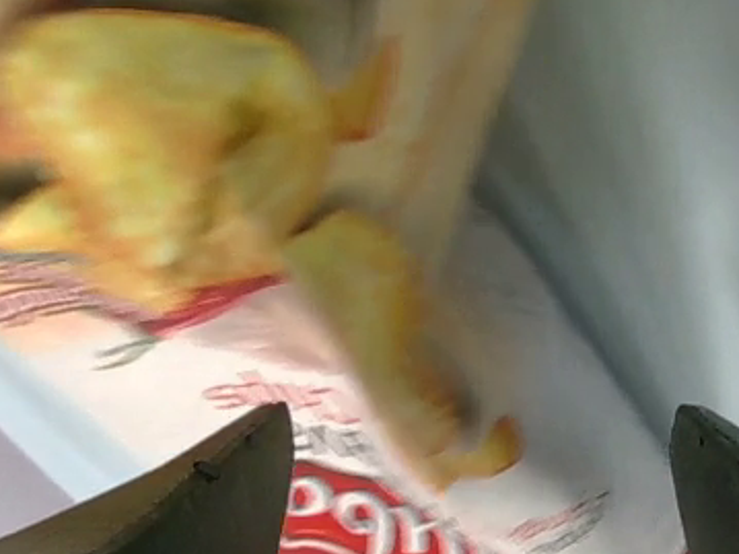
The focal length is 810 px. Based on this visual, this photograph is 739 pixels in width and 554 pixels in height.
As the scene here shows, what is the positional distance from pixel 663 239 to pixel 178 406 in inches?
4.85

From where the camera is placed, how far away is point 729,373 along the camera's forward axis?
16.9 cm

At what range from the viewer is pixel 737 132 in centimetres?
13.3

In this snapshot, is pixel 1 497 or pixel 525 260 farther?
pixel 1 497

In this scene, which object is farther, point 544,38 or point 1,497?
point 1,497

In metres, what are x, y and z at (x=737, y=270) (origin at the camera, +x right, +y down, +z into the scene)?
(0.072, -0.001, 0.151)

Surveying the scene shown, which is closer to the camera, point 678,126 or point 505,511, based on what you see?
point 678,126

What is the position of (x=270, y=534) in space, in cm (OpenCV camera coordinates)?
(-1.7, 4.4, 13.8)

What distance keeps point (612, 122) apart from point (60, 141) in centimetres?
9.7

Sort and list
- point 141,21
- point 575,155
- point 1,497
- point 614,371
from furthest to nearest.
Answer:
point 1,497 → point 614,371 → point 575,155 → point 141,21

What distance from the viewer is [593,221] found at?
0.167 m

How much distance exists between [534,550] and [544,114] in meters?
0.100

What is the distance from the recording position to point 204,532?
107mm

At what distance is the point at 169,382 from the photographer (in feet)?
0.652

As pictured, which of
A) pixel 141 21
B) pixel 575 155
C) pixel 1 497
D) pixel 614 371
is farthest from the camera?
pixel 1 497

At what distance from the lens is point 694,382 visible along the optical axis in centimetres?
17.7

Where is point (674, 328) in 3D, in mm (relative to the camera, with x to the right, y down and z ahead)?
(68, 11, 171)

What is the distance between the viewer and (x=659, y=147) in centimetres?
14.5

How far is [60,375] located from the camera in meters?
0.204

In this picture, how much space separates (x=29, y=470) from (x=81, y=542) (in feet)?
2.665

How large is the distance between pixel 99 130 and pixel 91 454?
1.618ft

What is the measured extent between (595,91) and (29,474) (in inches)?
31.74

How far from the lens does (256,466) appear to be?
0.130 meters
